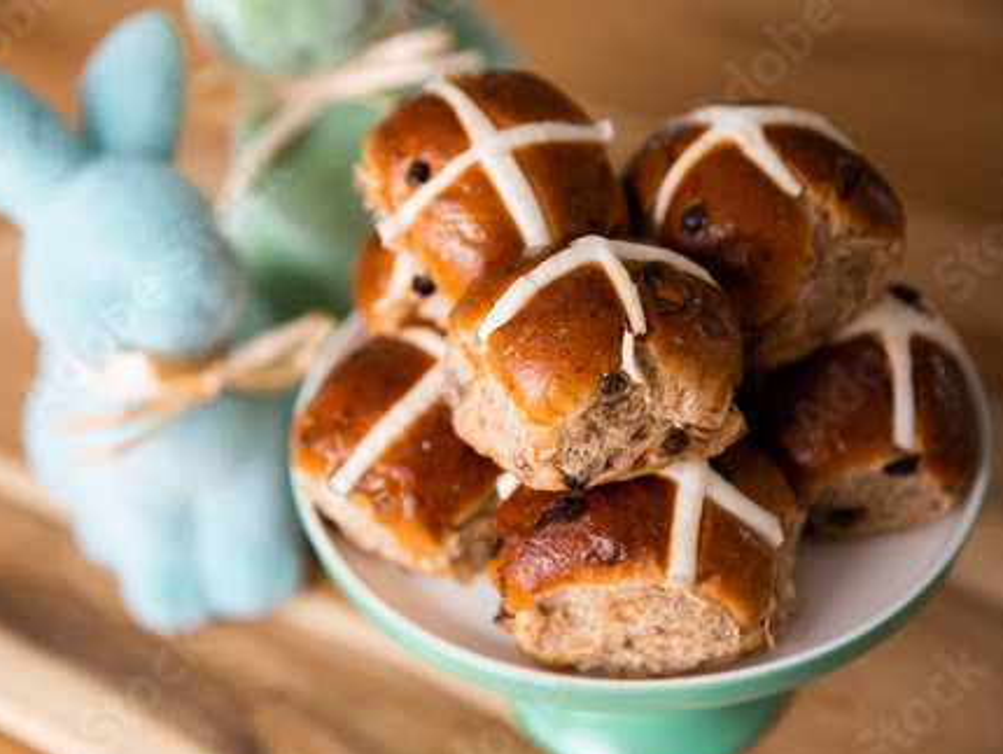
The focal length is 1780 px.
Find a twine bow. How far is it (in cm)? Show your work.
Pixel: (197, 379)
Endpoints: (57, 423), (332, 330)
Span in the image = √((332 - 57)² + (423 - 330)²) = 290 px
Actual span ≈ 7.0 cm
Depth = focal length · actual span / span in the image = 1780 · 7.0 / 290 = 43.0 cm
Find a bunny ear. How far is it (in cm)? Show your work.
Pixel: (136, 89)
Endpoints: (127, 152), (145, 12)
Span in the image = √((145 - 127)² + (152 - 12)²) = 141 px
Actual span ≈ 3.4 cm
Depth = focal length · actual span / span in the image = 1780 · 3.4 / 141 = 42.9 cm
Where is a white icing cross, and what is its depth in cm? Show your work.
Pixel: (614, 274)
Endpoints: (495, 302), (705, 269)
Span in the image = √((705 - 495)² + (302 - 269)²) = 213 px
Actual span ≈ 4.2 cm
Depth = focal length · actual span / span in the image = 1780 · 4.2 / 213 = 35.1 cm
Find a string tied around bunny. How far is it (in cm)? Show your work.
Pixel: (332, 89)
Endpoints: (225, 178), (453, 36)
Span in the image = √((453 - 225)² + (178 - 36)²) = 269 px
Actual span ≈ 7.1 cm
Depth = focal length · actual span / span in the image = 1780 · 7.1 / 269 = 47.0 cm
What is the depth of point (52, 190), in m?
0.42
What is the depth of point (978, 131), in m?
0.57
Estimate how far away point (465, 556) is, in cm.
38.4
